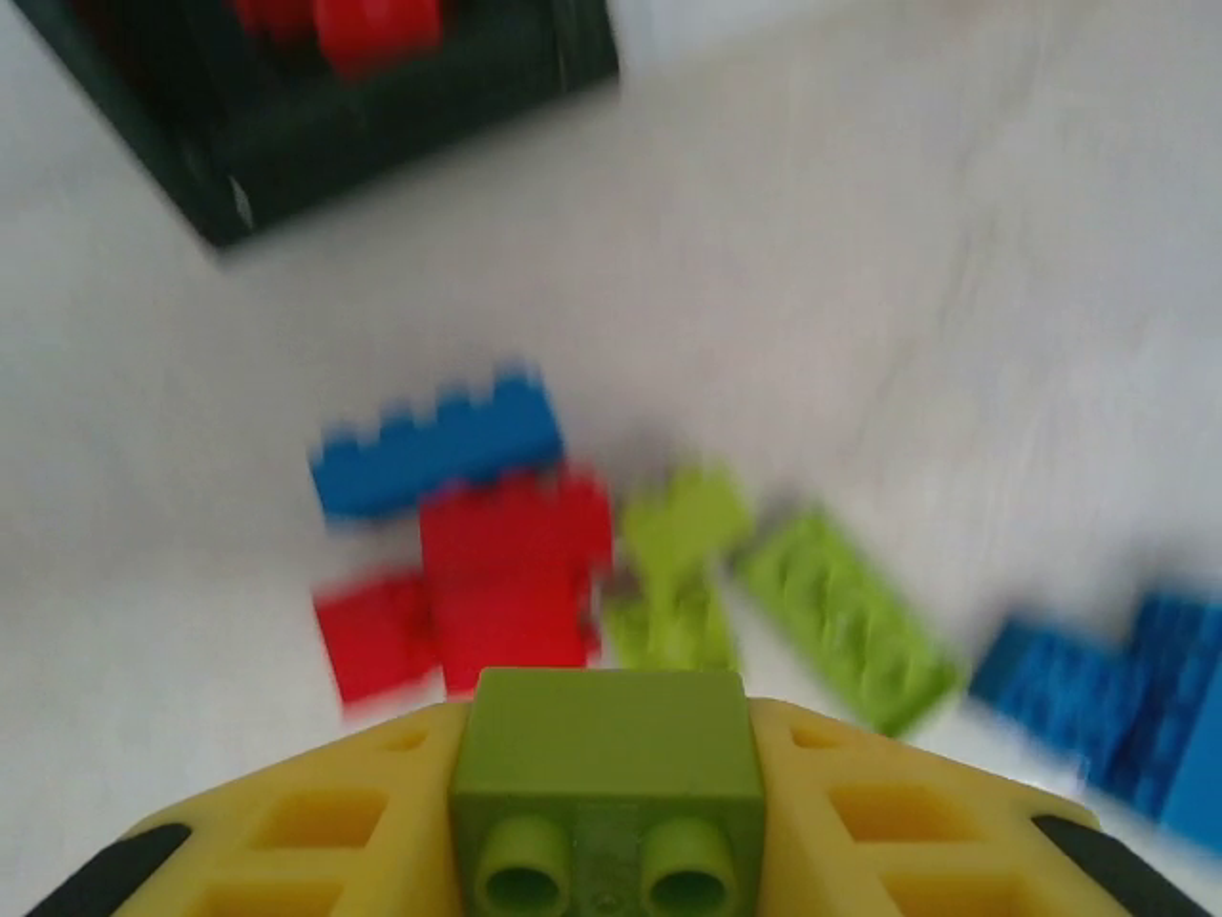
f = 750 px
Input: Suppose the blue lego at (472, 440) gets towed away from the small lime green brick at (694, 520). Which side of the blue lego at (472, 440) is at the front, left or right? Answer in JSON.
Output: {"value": "left"}
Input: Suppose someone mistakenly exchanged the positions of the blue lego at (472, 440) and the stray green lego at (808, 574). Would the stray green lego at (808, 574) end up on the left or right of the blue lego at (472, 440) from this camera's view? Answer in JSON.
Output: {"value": "left"}
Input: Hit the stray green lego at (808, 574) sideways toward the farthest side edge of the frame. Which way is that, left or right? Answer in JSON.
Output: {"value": "left"}
